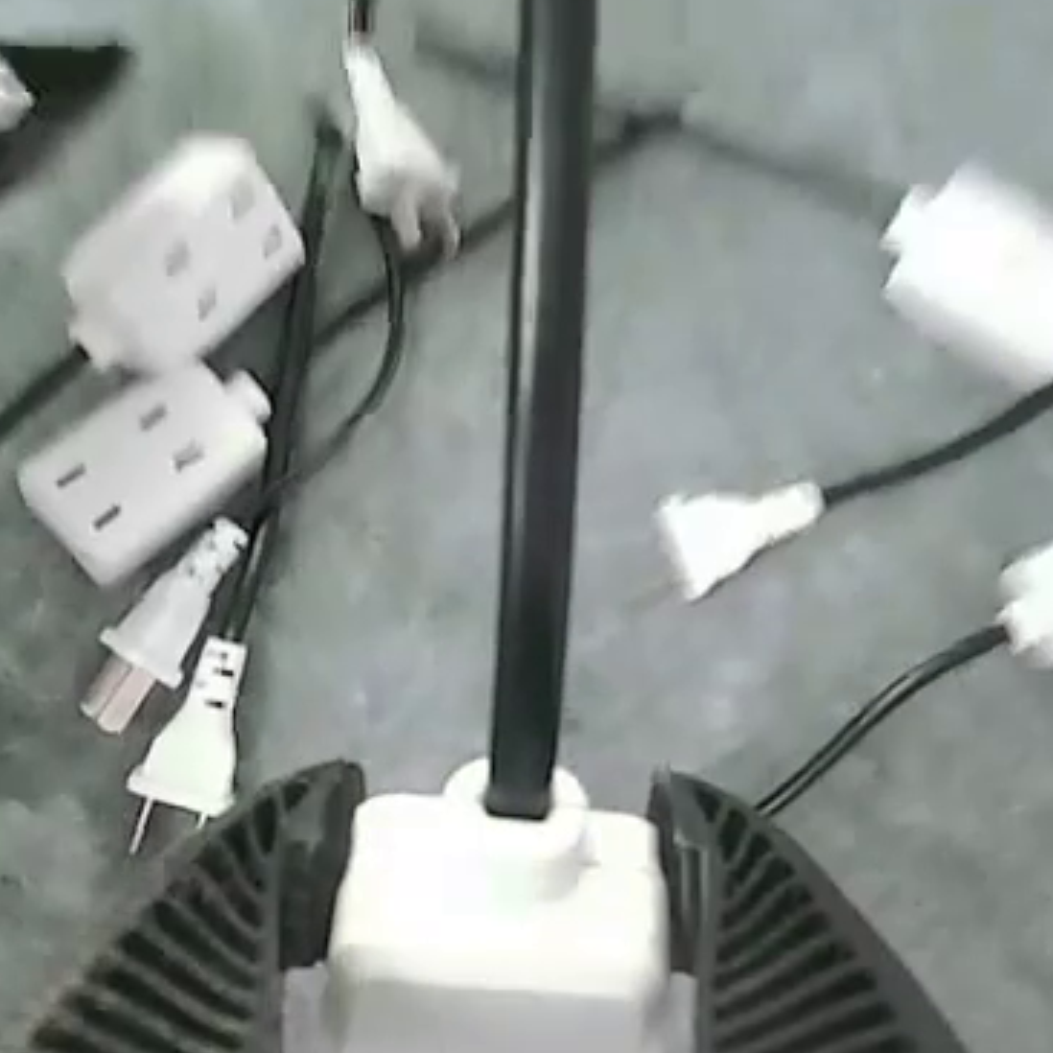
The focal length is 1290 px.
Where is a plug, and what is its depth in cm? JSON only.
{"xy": [735, 533], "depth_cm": 32.6}
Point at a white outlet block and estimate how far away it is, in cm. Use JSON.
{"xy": [487, 1017], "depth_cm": 11.2}
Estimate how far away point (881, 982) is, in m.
0.10
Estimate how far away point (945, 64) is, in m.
0.35
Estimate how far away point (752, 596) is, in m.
0.33
